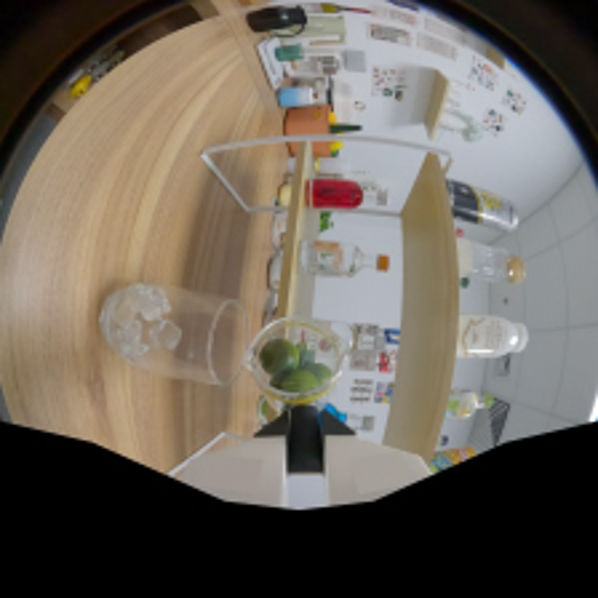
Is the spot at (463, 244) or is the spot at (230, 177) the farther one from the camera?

the spot at (230, 177)

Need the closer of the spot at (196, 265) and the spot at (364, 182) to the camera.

the spot at (196, 265)

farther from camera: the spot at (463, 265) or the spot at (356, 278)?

the spot at (356, 278)

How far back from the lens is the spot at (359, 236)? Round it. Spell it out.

two hundred nine centimetres

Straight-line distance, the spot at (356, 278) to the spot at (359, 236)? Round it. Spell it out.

forty-two centimetres

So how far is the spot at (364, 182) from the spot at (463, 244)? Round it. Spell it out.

one hundred forty-one centimetres

